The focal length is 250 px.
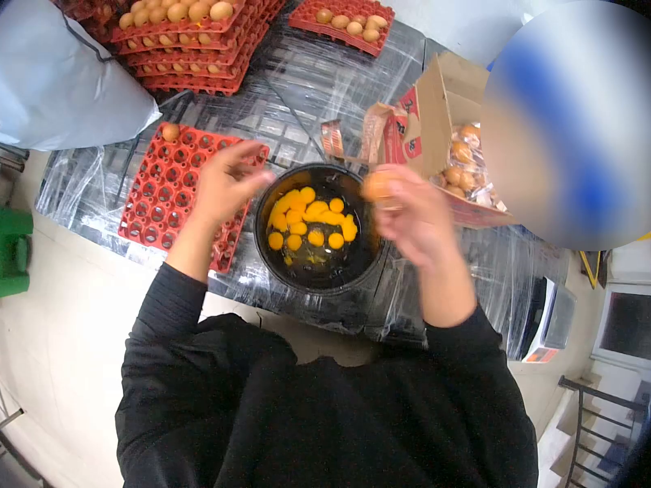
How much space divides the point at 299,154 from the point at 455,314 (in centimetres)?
47.2

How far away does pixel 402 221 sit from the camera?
0.26 meters

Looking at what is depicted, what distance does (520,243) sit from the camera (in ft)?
2.34

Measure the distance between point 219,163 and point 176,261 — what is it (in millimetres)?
133

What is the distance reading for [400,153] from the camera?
1.375 ft

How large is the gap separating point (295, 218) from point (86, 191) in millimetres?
590

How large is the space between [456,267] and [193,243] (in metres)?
0.30

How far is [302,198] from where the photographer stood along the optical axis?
1.753ft

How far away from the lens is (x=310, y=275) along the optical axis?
1.716 feet

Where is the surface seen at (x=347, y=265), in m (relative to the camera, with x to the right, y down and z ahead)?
(0.046, 0.047, 0.536)

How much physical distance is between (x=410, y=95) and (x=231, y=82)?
0.41 metres

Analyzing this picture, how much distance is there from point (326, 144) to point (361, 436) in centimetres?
59.8

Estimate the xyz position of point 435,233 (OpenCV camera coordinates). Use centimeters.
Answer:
(10.6, -1.0, 22.4)

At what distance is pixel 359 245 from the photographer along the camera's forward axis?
0.55m

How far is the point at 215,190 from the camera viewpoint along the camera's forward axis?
275 millimetres

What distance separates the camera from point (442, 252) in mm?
231

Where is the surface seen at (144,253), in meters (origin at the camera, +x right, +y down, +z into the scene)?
(-0.416, 0.020, 0.467)

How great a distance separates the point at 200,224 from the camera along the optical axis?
0.894 ft
